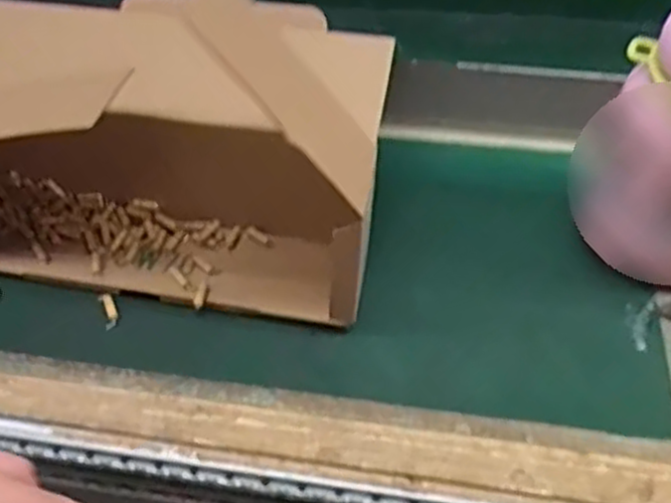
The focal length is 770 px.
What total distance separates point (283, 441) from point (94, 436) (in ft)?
0.34

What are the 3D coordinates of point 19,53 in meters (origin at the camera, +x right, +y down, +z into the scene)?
(-0.194, -0.120, 0.468)

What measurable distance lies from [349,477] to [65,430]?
0.15m

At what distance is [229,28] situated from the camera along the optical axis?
1.675ft

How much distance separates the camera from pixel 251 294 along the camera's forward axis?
0.46 meters

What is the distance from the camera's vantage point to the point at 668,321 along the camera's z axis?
46.1cm

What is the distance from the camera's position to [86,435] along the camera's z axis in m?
0.40

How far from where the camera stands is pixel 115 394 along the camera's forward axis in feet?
1.36

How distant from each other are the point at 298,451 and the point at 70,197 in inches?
9.06

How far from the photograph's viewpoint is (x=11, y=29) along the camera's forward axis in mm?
464

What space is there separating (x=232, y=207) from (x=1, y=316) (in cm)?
17.4

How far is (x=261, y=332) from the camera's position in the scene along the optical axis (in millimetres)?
453

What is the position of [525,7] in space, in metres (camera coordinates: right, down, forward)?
(0.459, -0.595, 2.014)

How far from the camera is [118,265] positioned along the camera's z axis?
1.553ft

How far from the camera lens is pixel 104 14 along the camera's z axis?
49.8 cm

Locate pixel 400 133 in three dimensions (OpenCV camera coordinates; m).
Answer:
(0.043, -0.081, 0.559)
